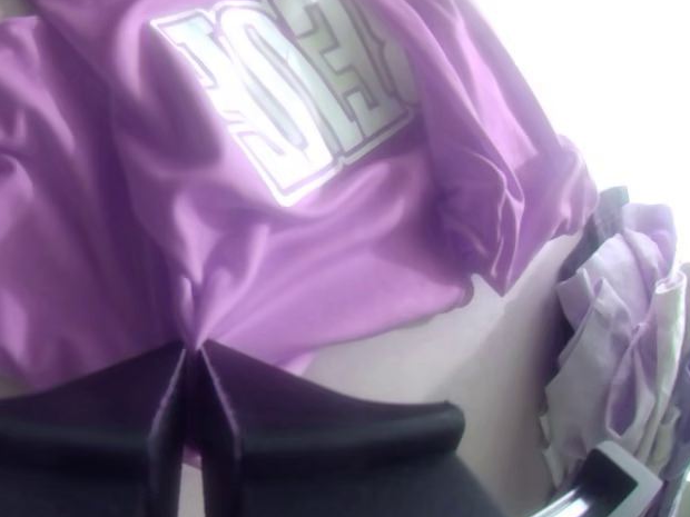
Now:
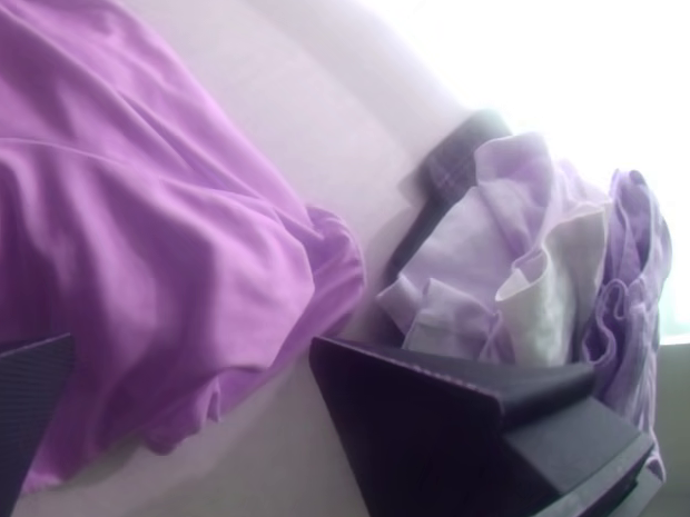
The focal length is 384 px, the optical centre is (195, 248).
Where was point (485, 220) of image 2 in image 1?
[629, 257]
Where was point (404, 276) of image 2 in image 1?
[584, 270]
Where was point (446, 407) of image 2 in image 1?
on the gripper
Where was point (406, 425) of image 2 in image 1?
on the gripper
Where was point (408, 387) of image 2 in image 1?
on the gripper
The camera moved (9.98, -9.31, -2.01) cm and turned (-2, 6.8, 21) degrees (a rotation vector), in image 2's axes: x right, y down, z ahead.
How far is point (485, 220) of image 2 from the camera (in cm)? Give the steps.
Same point in image 1: (629, 257)
Lens distortion: too large to triangulate
Depth ≈ 19.0 cm
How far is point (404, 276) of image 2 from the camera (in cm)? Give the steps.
Same point in image 1: (584, 270)
Lens distortion: too large to triangulate
Depth ≈ 19.5 cm
